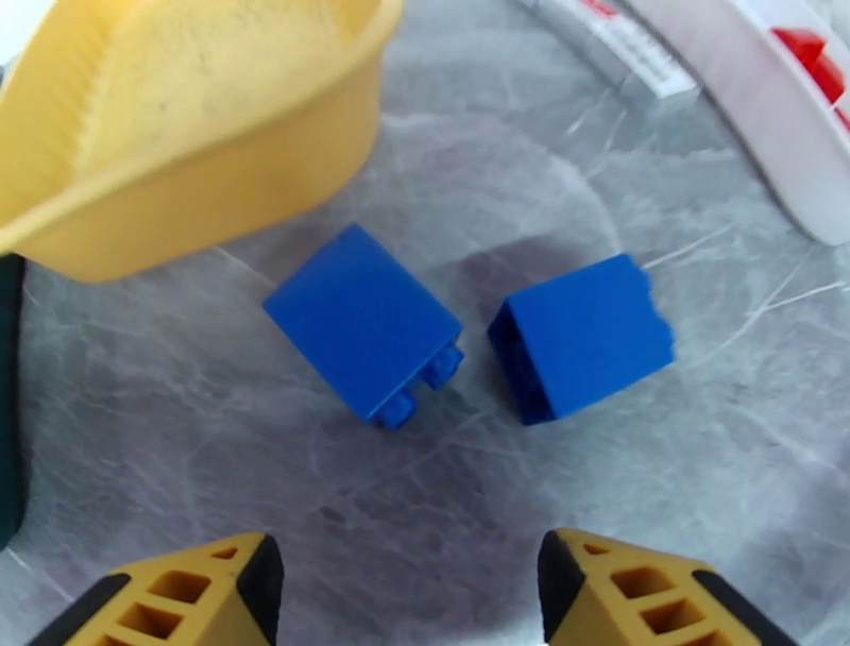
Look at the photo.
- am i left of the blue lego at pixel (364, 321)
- Nope
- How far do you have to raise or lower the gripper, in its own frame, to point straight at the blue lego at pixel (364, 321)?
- 1.6 inches up
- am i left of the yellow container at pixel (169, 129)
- Nope
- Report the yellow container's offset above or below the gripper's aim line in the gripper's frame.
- 3.6 inches up
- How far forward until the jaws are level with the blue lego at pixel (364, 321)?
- 1.3 inches
